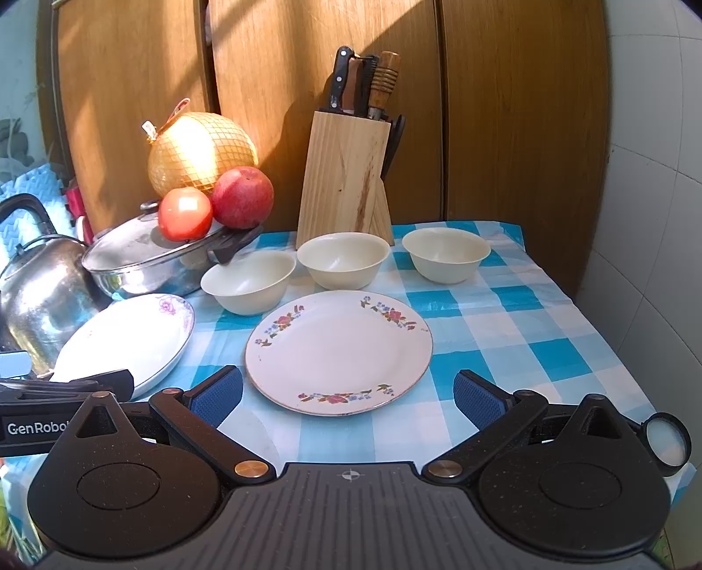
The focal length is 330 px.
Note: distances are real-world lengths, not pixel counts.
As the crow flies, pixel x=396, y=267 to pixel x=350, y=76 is thirty centimetres.
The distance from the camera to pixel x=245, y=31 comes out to thirty-eight centimetres.
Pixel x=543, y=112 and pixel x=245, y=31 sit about fifty-three centimetres from each other.
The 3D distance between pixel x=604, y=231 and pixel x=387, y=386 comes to sixty-four centimetres.
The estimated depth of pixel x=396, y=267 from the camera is forty-five centimetres.
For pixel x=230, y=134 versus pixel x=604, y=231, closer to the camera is pixel x=230, y=134.
